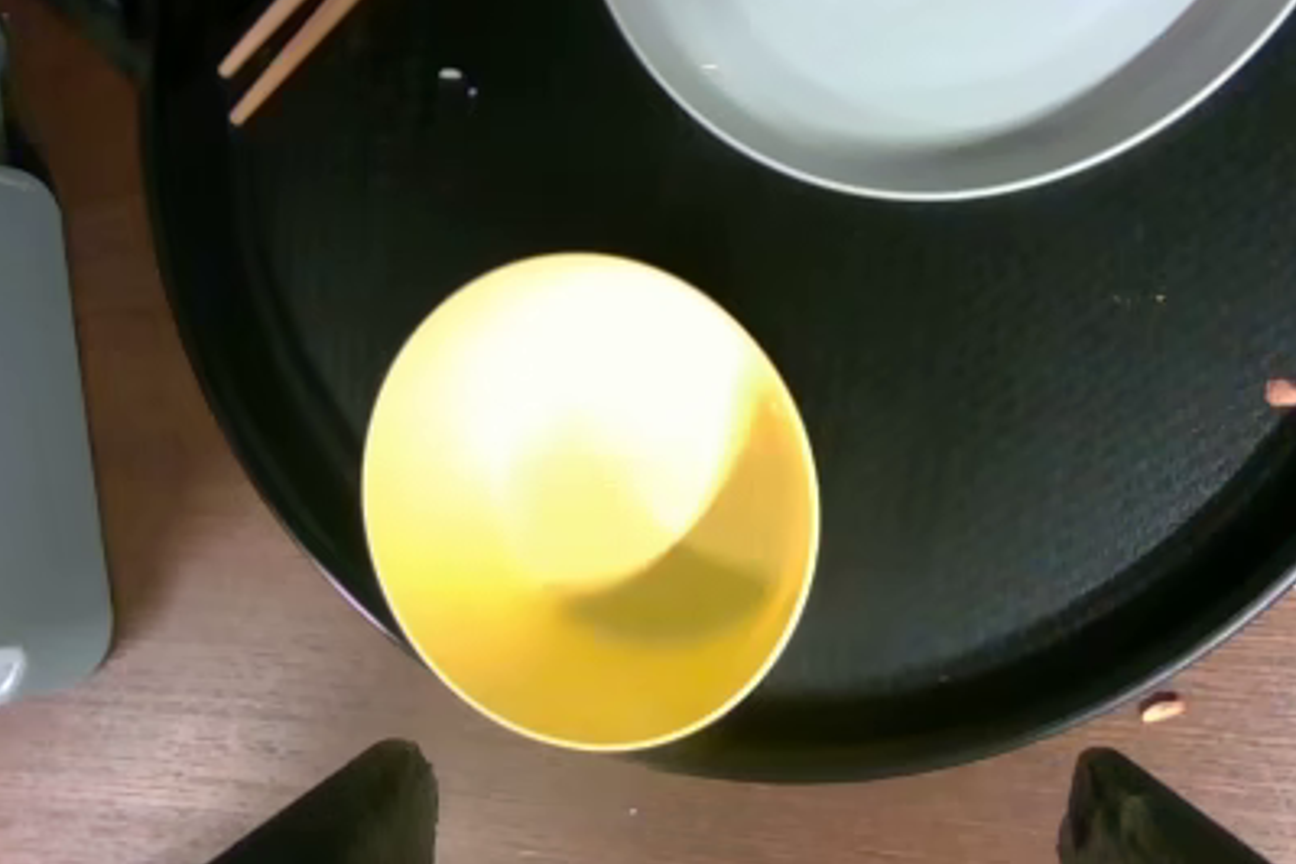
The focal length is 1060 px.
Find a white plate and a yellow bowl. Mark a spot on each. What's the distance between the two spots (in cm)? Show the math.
White plate: pixel (933, 8), depth ≈ 26.6 cm
Yellow bowl: pixel (589, 469), depth ≈ 28.6 cm
Offset across the image ≈ 14.8 cm
Depth offset = 28.6 − 26.6 = 2.0 cm
Distance = √(offset across the image² + depth offset²) = √(14.8² + 2.0²) = 14.9 cm
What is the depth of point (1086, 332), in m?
0.265
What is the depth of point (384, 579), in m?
0.263
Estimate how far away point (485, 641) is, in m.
0.272
